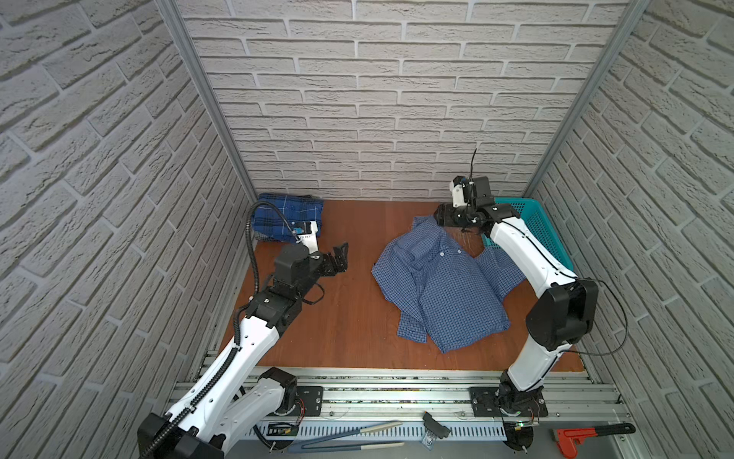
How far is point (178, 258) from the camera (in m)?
0.771
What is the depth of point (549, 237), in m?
1.033
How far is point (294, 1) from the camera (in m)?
0.721
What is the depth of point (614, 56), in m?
0.796
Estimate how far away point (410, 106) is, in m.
0.948
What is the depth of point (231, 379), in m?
0.434
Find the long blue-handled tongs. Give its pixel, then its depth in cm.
(301, 448), 67.7 cm
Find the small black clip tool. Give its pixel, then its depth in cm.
(434, 429), 70.7 cm
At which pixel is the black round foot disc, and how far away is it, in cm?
(519, 439), 71.4 cm
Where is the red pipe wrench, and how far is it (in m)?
(566, 438), 0.693 m
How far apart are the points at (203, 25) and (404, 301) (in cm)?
98.1
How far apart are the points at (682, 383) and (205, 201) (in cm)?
134.1
